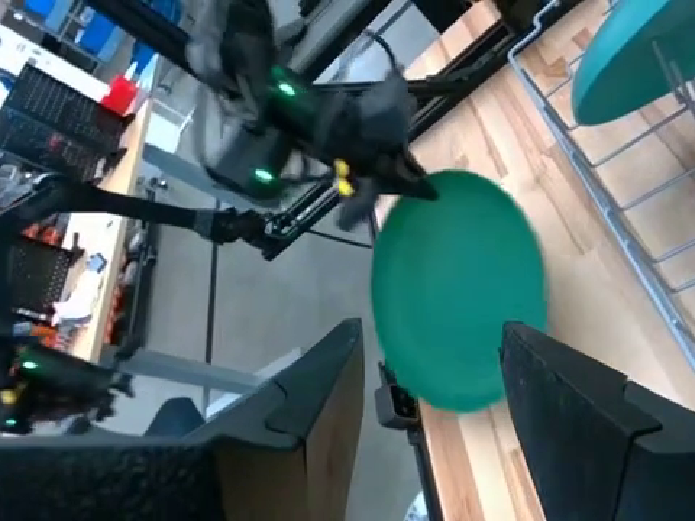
Between point <578, 339> and point <199, 275>, the greater distance from the camera belongs to point <199, 275>.
The image puts point <226, 68> at a depth of 408 mm.
Point <74, 282> appears at a camera distance of 1835 mm.
The distance between the lens and point <561, 447> is 73 mm.
Of the two, point <340, 462> and point <621, 424>, the farther is point <340, 462>.
The distance of point <74, 282> from point <578, 339> is about 1854 mm.
